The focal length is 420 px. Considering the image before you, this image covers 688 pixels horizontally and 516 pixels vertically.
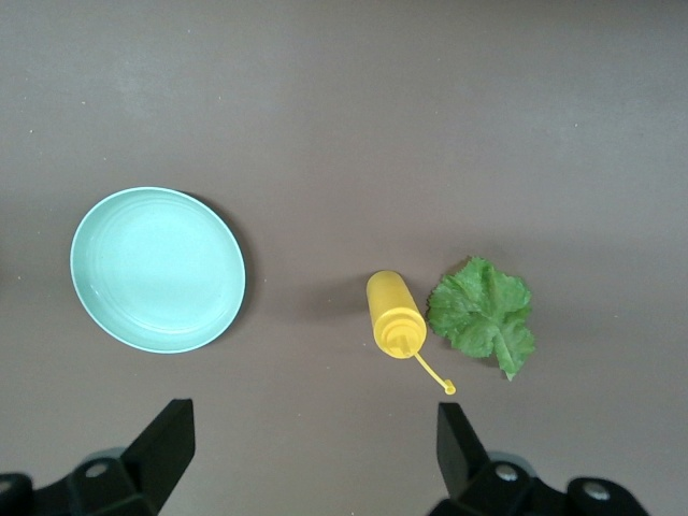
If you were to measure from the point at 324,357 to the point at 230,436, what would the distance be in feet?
0.569

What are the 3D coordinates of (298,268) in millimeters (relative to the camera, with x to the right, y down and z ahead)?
(-58, 10, 499)

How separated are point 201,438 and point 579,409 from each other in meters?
0.511

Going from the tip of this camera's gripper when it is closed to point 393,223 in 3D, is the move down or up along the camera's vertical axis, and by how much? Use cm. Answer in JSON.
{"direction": "up", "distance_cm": 10.3}

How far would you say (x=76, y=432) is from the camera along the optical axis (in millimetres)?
552

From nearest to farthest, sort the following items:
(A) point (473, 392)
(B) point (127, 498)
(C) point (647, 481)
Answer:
(B) point (127, 498), (A) point (473, 392), (C) point (647, 481)

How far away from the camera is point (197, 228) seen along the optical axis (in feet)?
1.565

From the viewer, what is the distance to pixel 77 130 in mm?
456

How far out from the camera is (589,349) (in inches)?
20.96

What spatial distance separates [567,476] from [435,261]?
0.376 m

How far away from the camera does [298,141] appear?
46.2cm

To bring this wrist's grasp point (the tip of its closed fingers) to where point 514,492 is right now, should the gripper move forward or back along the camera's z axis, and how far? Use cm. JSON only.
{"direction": "back", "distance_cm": 6.7}

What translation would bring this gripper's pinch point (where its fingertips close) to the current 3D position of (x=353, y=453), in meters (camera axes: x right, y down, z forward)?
(0.020, 0.205, 0.402)

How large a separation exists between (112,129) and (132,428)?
0.383 m

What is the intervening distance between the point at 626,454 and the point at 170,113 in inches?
28.92

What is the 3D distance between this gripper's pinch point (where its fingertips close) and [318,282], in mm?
342

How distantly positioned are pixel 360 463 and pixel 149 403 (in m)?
0.294

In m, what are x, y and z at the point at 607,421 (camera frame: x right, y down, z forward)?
(0.355, 0.221, 0.560)

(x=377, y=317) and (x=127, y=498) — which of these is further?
(x=377, y=317)

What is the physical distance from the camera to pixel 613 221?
490mm

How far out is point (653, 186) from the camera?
1.574ft

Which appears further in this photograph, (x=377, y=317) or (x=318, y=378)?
(x=318, y=378)

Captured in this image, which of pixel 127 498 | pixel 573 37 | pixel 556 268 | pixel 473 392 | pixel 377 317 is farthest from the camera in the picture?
pixel 473 392

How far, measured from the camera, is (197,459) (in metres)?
0.566

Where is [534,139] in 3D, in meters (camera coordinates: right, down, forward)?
(0.211, -0.135, 0.464)

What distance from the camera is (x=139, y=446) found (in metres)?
0.117

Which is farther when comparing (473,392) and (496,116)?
(473,392)
